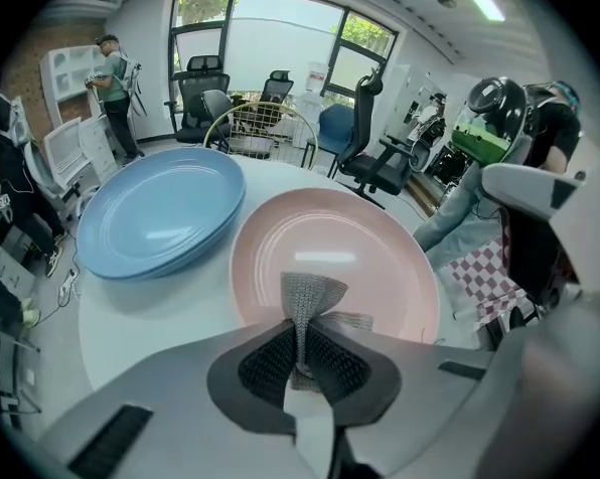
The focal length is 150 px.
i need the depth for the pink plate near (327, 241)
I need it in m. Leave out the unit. 0.210
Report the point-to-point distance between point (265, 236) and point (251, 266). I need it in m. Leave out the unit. 0.041
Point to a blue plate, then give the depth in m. (160, 210), 0.168 metres
